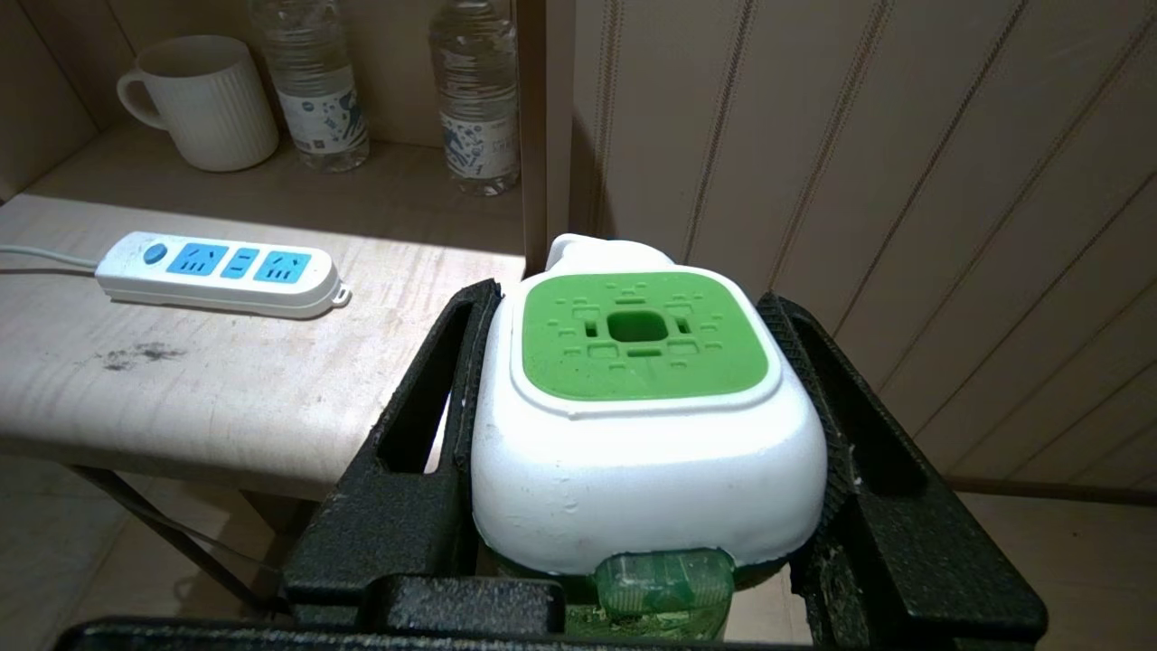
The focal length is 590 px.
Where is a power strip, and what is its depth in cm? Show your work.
Pixel: (163, 269)
Opposite edges: (220, 309), (227, 241)
Size in pixels = √((227 - 220)² + (309 - 241)²) = 68 px
Real size ≈ 4.9 cm
Depth = focal length × real size / size in pixels = 590 × 4.9 / 68 = 42.5 cm
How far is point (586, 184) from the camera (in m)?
0.62
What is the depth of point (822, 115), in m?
0.54
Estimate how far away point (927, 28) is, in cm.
47.9
